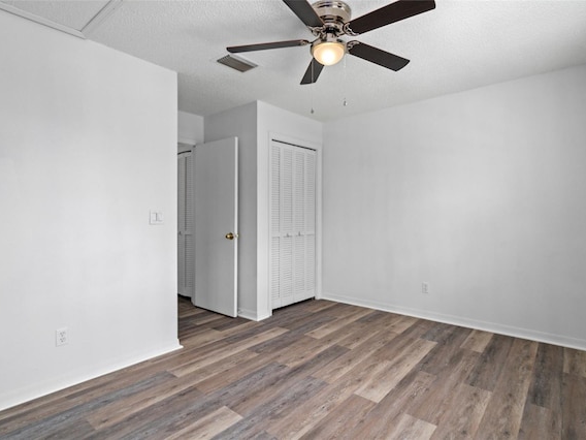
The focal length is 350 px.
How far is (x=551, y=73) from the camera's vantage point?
3.09 m

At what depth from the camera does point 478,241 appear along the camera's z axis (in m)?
3.53

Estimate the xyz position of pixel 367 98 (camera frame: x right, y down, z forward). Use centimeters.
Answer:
(83, -134, 382)

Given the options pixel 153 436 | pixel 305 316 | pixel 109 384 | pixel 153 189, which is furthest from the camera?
pixel 305 316

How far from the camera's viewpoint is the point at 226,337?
3.41 m

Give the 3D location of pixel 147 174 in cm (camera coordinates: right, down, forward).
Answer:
(-121, -38, 294)

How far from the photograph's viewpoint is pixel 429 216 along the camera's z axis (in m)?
3.88

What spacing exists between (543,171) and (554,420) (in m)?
2.15

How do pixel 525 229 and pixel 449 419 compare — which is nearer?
pixel 449 419

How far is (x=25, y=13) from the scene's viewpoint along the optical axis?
2.26m

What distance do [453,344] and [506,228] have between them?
49.1 inches

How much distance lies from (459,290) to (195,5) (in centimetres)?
350

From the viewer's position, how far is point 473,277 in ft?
11.7

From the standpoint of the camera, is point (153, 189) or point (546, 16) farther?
point (153, 189)

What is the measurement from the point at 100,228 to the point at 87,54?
128cm

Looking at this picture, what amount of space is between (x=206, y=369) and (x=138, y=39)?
8.28 feet

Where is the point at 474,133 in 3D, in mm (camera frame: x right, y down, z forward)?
(1888, -897, 3558)

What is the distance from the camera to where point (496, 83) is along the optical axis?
3373mm

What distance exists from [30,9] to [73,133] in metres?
0.77

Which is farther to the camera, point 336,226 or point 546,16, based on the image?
point 336,226

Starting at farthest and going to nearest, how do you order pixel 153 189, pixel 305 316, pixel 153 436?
1. pixel 305 316
2. pixel 153 189
3. pixel 153 436

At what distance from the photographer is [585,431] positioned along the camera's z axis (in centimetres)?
191

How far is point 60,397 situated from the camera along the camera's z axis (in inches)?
92.4
